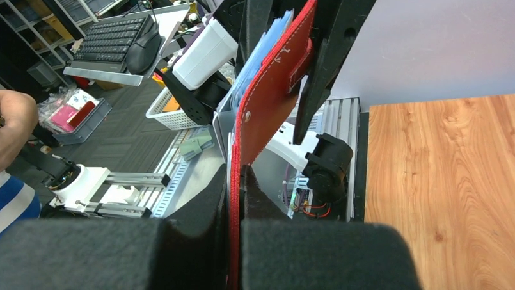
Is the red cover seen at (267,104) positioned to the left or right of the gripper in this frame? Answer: Right
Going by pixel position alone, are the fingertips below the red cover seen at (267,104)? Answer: Yes
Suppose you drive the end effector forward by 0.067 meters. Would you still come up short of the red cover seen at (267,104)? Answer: No
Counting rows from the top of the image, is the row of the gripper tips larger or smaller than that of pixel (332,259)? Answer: Smaller
